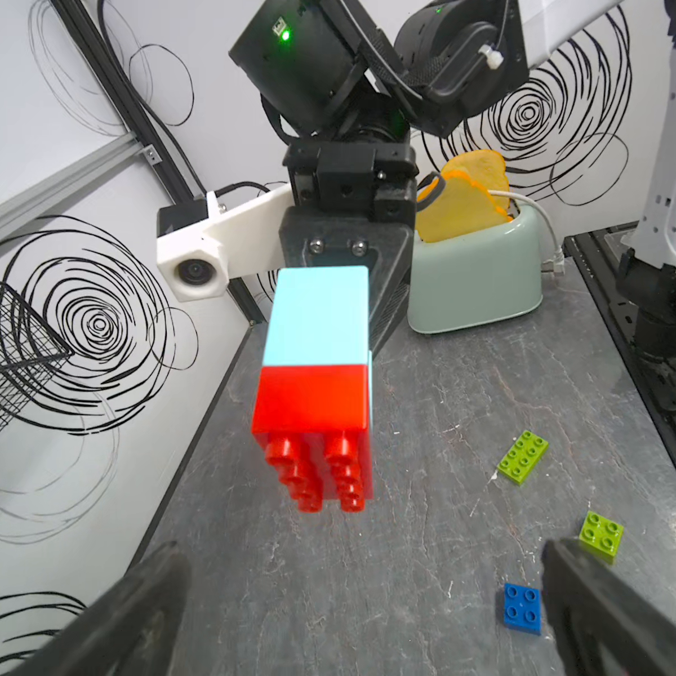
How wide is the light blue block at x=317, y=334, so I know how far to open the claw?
3.1 cm
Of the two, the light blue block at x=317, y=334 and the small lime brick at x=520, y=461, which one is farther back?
the small lime brick
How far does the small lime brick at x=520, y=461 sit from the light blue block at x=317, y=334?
43.0 cm
